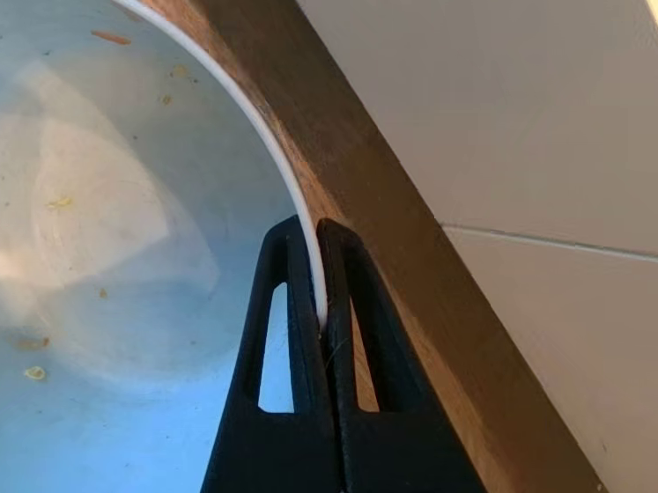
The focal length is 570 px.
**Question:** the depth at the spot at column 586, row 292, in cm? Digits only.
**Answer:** 46.5

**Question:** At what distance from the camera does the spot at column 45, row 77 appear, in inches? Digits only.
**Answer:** 5.5

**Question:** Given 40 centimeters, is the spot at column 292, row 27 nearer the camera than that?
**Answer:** No.

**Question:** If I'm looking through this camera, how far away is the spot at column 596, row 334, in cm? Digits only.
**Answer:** 50.0

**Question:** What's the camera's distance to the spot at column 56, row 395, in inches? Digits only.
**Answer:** 6.2

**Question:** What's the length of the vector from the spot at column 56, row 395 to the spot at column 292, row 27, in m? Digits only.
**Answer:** 0.546

